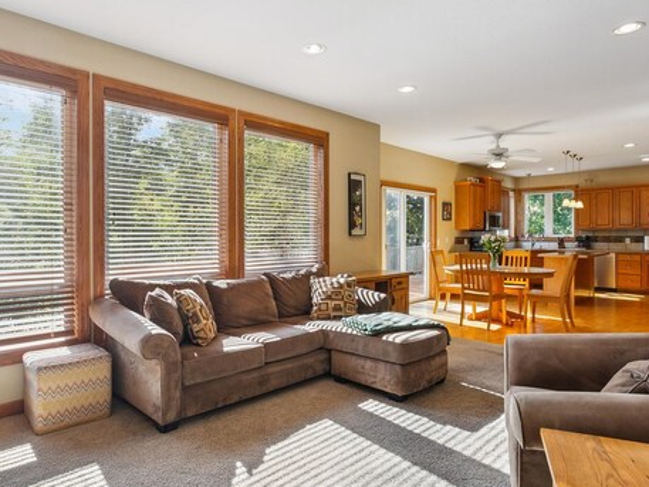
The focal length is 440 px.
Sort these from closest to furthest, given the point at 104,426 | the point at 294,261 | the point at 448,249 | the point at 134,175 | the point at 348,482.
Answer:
the point at 348,482 < the point at 104,426 < the point at 134,175 < the point at 294,261 < the point at 448,249

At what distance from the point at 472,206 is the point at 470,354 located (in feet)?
15.7

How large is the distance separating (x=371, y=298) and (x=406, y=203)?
12.6ft

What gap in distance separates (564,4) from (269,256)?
3188 mm

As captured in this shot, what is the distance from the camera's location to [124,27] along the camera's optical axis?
3039mm

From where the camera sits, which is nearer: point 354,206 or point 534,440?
point 534,440

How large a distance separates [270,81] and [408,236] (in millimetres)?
4383

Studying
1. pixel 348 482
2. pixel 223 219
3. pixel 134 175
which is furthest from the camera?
pixel 223 219

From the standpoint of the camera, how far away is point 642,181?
9291mm

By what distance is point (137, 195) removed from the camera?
11.4 ft

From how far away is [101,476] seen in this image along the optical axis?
6.95ft

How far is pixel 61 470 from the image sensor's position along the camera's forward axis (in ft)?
7.09

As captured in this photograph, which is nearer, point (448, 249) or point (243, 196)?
point (243, 196)

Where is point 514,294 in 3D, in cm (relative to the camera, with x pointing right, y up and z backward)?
(256, -69, -612)

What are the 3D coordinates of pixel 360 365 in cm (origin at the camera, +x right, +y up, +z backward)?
(27, -95, -341)

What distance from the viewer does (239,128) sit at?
4.21m

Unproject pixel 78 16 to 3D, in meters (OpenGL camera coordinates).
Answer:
(-1.69, 1.56, -2.87)

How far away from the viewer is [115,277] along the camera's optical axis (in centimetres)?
333

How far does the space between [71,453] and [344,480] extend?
151 centimetres

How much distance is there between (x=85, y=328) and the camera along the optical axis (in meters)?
3.15

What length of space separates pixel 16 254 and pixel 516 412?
308 centimetres

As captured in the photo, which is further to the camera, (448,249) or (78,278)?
(448,249)

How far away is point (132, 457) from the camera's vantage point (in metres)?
2.31
